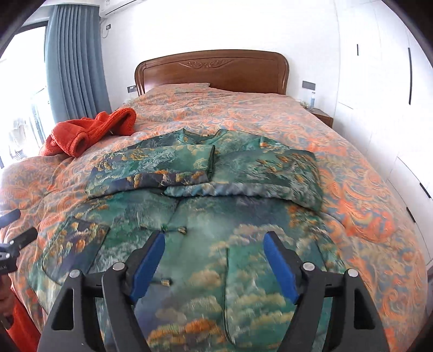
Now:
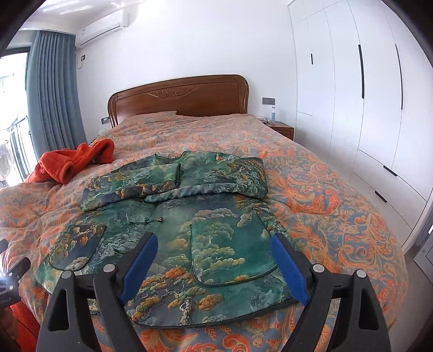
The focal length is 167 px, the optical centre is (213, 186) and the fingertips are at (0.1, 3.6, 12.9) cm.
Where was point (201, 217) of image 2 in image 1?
[243, 237]
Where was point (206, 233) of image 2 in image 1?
[249, 268]
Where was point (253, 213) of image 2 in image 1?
[311, 239]
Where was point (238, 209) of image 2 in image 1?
[292, 229]
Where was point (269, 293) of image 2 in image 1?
out of view
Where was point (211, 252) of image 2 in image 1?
[254, 299]
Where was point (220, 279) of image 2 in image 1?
[261, 343]
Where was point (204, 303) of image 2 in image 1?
out of view
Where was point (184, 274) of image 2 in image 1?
[212, 328]
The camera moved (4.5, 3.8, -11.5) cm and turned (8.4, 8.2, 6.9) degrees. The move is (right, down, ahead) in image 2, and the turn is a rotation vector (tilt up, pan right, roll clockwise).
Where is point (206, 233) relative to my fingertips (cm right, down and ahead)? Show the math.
Match in image 1: (249, 268)
Lens distortion: too large to triangulate
Depth by eye ~ 28.5 cm
Right of the camera ~ -1.3 cm
Down from the camera ~ 8.3 cm
From the fingertips = (right, down, depth) - fingertips = (-1.3, 8.3, 28.5) - (0.1, 3.6, 12.9) = (-1.4, 4.7, 15.6) cm
If I closed now, would that point be between the fingertips? no
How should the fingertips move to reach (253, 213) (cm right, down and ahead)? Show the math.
Match in image 1: (311, 239)
Lens distortion: too large to triangulate
Depth by eye ~ 32.9 cm
Right of the camera = (x - centre x) * depth / focal length = (253 - 213) * 32.9 / 167 = 7.9 cm
Down from the camera = (y - centre y) * depth / focal length = (213 - 186) * 32.9 / 167 = 5.3 cm
From the fingertips = (right, down, depth) - fingertips = (7.9, 5.3, 32.9) - (0.1, 3.6, 12.9) = (7.8, 1.7, 20.0) cm
If I closed now, would that point be between the fingertips? no
